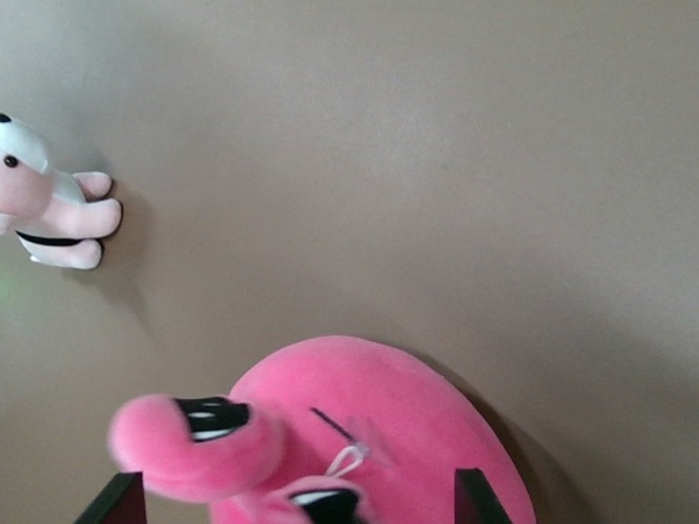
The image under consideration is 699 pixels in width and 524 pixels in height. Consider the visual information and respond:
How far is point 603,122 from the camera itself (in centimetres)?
31.1

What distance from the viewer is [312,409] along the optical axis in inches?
10.24

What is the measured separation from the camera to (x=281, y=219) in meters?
0.44

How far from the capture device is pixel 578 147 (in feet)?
1.04

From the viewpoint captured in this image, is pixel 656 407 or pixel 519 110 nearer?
pixel 656 407

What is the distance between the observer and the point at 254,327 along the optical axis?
0.44 m

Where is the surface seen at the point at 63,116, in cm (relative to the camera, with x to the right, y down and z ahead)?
(-39.4, -20.0, 71.6)

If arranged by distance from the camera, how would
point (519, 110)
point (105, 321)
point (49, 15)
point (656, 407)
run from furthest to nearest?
point (49, 15), point (105, 321), point (519, 110), point (656, 407)

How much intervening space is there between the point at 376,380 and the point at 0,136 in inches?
17.26

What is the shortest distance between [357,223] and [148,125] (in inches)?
12.69

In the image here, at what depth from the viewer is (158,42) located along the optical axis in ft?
1.98

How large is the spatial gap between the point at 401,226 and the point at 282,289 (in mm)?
116

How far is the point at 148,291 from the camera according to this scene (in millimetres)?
535

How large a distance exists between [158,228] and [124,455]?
0.38 metres

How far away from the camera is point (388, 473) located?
242 millimetres

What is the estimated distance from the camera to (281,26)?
19.14 inches

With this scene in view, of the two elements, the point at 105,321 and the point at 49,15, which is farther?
the point at 49,15

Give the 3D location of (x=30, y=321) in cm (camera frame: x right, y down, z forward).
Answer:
(-42.1, 7.8, 67.4)

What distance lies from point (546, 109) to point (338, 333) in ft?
0.67

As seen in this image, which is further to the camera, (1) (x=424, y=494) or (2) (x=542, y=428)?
(2) (x=542, y=428)

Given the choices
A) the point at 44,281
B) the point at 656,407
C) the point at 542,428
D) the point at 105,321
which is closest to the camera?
the point at 656,407

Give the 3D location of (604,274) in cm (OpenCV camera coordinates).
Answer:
(14.2, 0.7, 29.5)

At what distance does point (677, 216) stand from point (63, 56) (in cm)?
79.3
